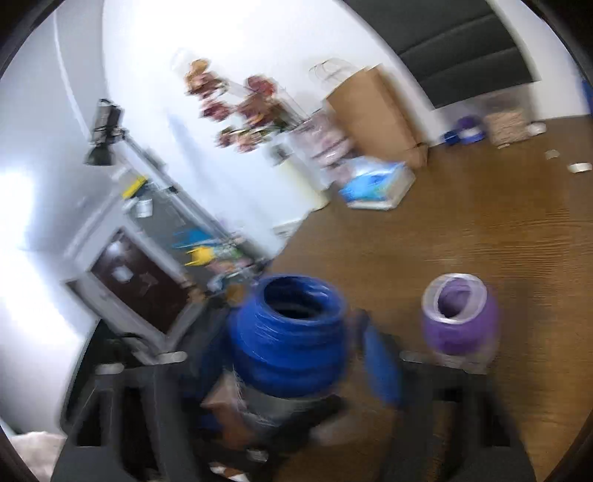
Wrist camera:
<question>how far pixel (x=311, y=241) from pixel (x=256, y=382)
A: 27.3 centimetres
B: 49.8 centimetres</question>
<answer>B</answer>
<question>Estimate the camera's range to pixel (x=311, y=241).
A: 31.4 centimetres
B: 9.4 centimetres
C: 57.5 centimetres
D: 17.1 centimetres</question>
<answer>C</answer>
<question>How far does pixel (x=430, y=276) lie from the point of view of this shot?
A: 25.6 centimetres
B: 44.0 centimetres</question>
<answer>A</answer>
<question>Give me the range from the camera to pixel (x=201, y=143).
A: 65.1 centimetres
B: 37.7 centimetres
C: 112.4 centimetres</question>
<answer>C</answer>
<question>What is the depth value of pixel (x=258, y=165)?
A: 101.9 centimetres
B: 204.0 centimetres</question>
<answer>A</answer>
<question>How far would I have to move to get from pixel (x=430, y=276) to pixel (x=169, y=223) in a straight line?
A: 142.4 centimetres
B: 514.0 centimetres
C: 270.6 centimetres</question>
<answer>C</answer>
